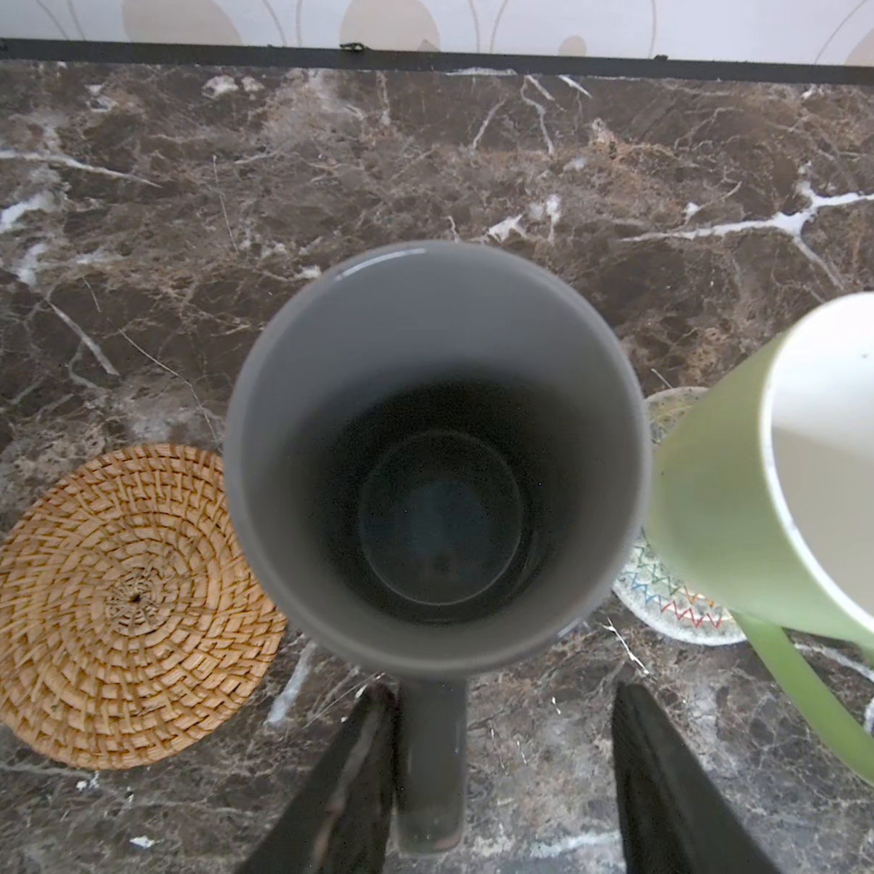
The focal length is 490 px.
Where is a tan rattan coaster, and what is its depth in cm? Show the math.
Pixel: (130, 623)
Edge pixels: (62, 479), (174, 752)
Apparent size = sqrt((174 - 62)^2 + (752 - 479)^2) = 295 px
Real size: about 10.5 cm
Depth = focal length * real size / apparent size = 490 * 10.5 / 295 = 17.4 cm
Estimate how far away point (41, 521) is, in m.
0.183
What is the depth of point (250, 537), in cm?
8.3
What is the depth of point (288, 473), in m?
0.105
